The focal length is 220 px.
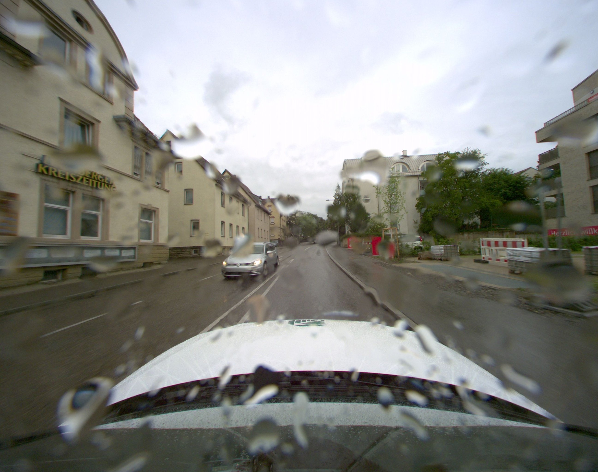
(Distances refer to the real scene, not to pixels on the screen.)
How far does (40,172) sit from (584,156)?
35800 millimetres

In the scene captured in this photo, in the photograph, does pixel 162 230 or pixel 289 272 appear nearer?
pixel 289 272

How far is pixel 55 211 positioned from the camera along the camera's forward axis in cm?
881

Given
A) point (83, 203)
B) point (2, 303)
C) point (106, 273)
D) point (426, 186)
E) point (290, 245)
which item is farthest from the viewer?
point (290, 245)

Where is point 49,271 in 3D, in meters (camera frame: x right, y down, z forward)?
(-9.62, 1.38, 8.49)

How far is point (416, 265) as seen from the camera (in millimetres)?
10112

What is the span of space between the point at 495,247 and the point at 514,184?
104 feet

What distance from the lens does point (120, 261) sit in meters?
10.9

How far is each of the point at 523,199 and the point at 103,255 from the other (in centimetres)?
4565

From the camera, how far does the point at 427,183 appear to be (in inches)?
1419

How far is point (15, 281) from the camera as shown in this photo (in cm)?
725

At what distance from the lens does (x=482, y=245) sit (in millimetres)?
10047

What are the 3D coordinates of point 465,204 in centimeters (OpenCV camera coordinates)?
(1971, -358, 2710)

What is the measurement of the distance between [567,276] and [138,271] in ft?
56.2

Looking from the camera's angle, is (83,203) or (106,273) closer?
(83,203)

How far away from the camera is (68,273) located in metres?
8.82

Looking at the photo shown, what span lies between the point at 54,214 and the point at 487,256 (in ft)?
59.2

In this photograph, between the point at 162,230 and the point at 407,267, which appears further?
the point at 162,230

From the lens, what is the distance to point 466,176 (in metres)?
29.3

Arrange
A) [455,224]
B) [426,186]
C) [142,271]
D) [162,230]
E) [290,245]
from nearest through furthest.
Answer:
[142,271]
[162,230]
[455,224]
[426,186]
[290,245]

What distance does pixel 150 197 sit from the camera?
13335 millimetres

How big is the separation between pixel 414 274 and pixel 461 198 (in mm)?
24881

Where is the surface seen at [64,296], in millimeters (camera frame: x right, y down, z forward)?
(-7207, 1859, 6760)
